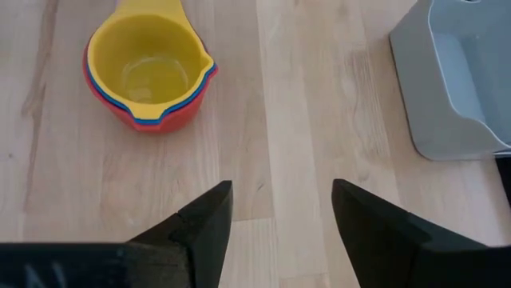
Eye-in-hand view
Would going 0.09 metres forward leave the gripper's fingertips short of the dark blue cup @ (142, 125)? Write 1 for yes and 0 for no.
0
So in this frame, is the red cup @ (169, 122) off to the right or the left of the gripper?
Left
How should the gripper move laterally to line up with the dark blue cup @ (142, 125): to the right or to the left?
Left
